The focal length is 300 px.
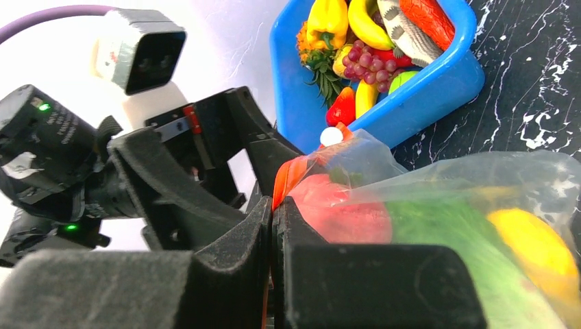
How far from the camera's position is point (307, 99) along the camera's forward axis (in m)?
0.578

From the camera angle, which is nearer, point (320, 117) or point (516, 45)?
point (516, 45)

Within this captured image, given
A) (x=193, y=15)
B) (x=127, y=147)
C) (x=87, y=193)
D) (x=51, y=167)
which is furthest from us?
(x=193, y=15)

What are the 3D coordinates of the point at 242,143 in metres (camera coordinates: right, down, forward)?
(-0.040, -0.020, 0.248)

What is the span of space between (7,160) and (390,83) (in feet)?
1.425

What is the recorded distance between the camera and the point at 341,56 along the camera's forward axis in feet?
1.682

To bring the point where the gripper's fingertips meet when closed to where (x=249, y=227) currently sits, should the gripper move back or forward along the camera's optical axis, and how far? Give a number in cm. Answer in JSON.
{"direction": "back", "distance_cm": 4.8}

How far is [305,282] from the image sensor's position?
0.033 meters

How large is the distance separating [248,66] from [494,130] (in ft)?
1.882

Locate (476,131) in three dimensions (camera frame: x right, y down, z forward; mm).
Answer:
(232, -45, 369)

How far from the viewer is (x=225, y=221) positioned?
154mm

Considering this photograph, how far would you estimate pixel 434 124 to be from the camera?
16.45 inches

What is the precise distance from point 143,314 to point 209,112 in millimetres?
201

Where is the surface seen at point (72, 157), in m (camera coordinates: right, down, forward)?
(-0.147, -0.007, 0.198)

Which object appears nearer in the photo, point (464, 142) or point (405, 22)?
point (464, 142)

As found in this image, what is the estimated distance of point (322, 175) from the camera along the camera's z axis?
0.573 ft

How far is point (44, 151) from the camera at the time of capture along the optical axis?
0.186 m

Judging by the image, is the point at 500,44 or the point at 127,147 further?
the point at 500,44

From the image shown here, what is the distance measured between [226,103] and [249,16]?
0.589 meters

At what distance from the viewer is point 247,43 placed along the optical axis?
0.739 m

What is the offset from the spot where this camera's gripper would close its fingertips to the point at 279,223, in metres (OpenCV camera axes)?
(0.004, 0.003, -0.043)

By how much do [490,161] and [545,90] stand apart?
9.3 centimetres

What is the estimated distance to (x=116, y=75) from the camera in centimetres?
17.1

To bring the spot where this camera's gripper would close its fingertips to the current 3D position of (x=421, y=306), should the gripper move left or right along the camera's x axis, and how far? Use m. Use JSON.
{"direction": "right", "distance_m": 0.022}

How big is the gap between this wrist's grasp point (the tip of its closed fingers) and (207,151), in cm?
8.9

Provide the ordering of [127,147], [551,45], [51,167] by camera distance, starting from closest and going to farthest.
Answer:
[127,147] → [51,167] → [551,45]

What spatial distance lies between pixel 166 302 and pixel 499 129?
1.359 ft
